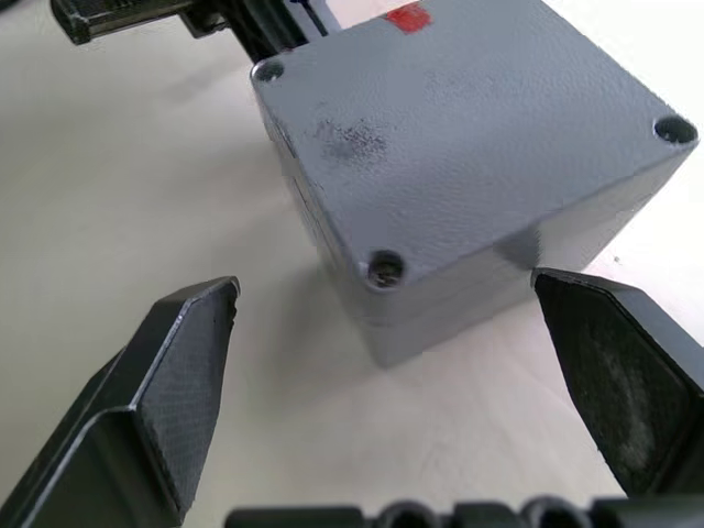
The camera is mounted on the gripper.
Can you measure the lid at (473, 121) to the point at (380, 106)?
0.8 in.
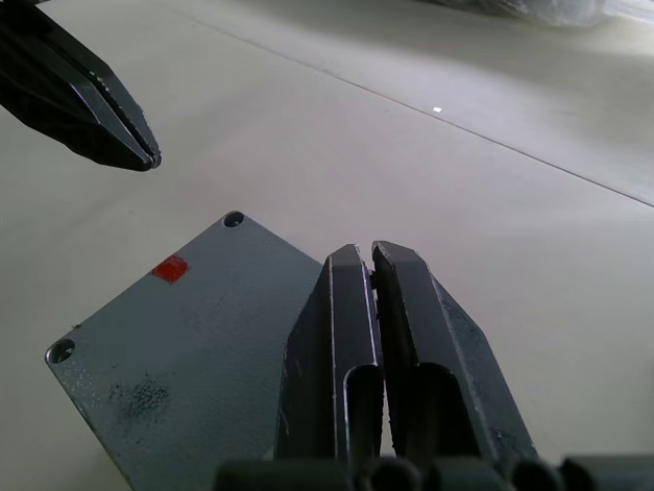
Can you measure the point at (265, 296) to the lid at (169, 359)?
1.2 in.
